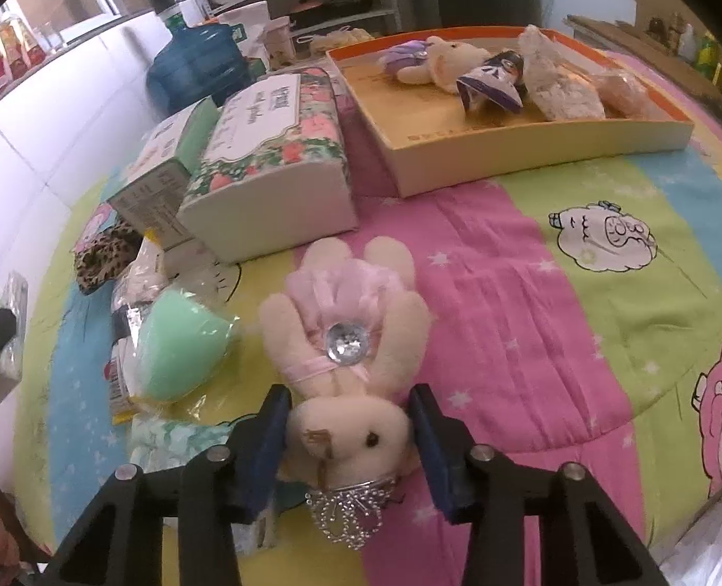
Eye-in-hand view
Operator: Depth of the spot at pixel [436, 146] from the viewer? Report lengths in metres. Leave out the unit.
Robot: 0.149
Operator: In this picture, how far from the camera is the cream plush bunny at [350, 360]? Report lengths in metres. Leave out the unit.
Robot: 0.111
Operator: Tell me how far into the scene the green-and-white carton at [167, 171] sits, measured from the camera. Report lengths in metres. Leave out the unit.
Robot: 0.154
Operator: Let me check the distance from the cream plush bunny at [350, 360] to the green-and-white carton at [167, 171]. Report lengths in metres. Leave out the unit.
Robot: 0.151
Operator: Quick check: how far is the spot at pixel [252, 313] from the spot at pixel [492, 420]? Report lengths in metres. Leave out the unit.
Robot: 0.127
Operator: distance from camera to the spot at pixel [492, 420]? Report lengths in metres. Leave out the unit.
Robot: 0.113
Operator: Estimate depth: the spot at pixel [252, 313]. Report lengths in metres. Leave out the unit.
Robot: 0.162
Operator: Of the spot at pixel [275, 51] and the spot at pixel [328, 206], which lies nearer to the camera?
Robot: spot at pixel [328, 206]
